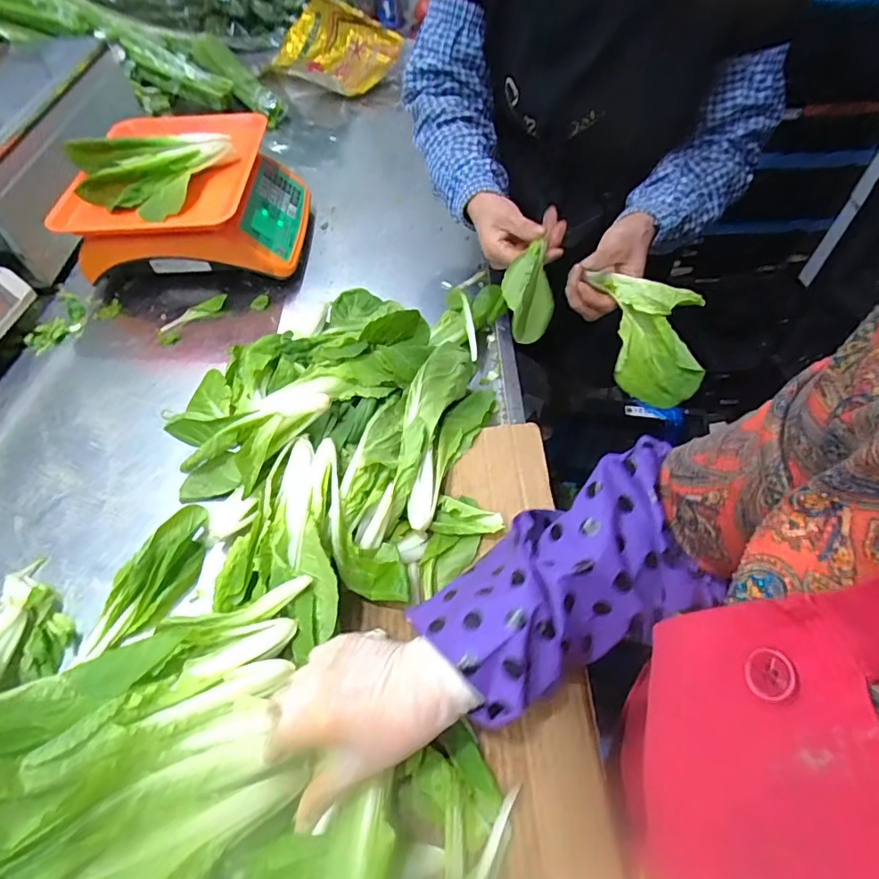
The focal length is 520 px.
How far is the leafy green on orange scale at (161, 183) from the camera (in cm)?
66.9
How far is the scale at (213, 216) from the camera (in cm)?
75.3
